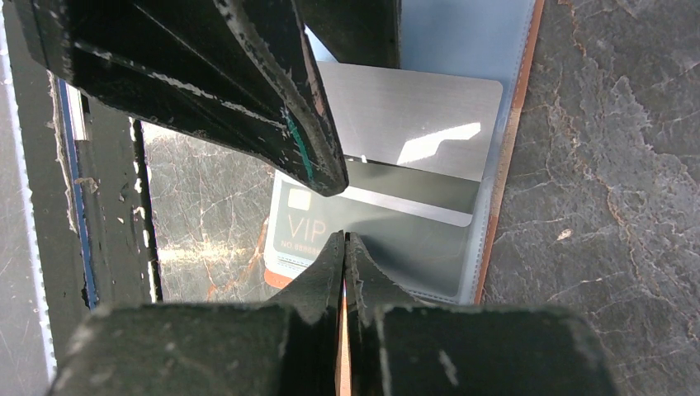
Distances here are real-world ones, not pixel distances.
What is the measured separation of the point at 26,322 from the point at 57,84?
190 mm

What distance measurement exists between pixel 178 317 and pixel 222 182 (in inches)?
6.96

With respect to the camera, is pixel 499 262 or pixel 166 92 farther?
pixel 499 262

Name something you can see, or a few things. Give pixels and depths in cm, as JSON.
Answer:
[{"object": "dark card", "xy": [388, 235], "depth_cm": 14.7}]

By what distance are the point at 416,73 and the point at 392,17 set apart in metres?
0.025

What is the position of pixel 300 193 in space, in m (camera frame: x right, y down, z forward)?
(-0.021, -0.003, 0.162)

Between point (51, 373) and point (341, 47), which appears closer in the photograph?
point (341, 47)

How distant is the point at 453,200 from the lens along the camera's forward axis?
138 mm

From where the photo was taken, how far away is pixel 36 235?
267 millimetres

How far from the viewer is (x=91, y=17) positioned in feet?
0.235

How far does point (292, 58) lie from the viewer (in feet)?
0.242

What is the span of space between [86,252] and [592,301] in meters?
0.300

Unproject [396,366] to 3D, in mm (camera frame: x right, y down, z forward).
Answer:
(4, 14, 31)

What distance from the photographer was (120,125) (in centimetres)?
22.8

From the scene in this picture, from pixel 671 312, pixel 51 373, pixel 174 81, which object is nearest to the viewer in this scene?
pixel 174 81

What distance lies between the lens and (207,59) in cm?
8.5

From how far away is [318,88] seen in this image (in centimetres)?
8.7

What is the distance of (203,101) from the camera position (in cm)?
10.0
